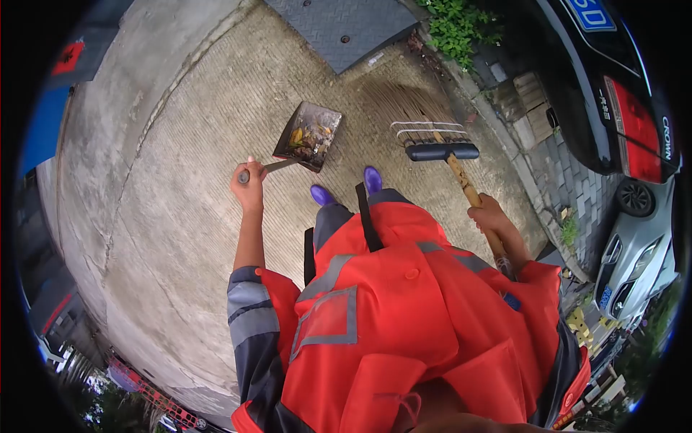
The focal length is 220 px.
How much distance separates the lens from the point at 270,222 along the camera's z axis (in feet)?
4.378

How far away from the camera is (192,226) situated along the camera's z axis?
132.5 centimetres

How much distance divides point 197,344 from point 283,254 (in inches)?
71.28

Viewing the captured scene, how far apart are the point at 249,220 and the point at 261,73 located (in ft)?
3.431

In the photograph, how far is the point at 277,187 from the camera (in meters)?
1.249

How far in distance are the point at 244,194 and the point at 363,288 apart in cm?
30.6

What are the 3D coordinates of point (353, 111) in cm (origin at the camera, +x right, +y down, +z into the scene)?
(0.4, -59.6, 107.4)

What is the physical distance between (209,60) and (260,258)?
1.382 m

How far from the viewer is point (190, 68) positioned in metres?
0.877

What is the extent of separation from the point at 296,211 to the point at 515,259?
1.157m

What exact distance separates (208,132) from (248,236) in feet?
3.757

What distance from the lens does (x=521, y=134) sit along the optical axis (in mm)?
1076

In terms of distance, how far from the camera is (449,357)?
15.2 cm

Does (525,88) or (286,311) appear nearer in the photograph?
(286,311)

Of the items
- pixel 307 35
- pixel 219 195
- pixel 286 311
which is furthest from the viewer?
pixel 219 195

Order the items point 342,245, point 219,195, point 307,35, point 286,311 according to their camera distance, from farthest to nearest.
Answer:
point 219,195
point 307,35
point 342,245
point 286,311

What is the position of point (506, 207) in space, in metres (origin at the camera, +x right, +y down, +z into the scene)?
(1.130, -0.116, 1.336)

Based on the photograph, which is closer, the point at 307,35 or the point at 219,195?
the point at 307,35

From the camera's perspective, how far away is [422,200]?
4.256 ft

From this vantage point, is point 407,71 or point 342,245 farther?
point 407,71

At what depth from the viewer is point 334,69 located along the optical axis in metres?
0.950

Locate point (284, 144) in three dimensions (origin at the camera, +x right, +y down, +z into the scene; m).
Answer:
(-0.359, -0.420, 1.088)

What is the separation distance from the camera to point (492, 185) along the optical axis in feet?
4.158
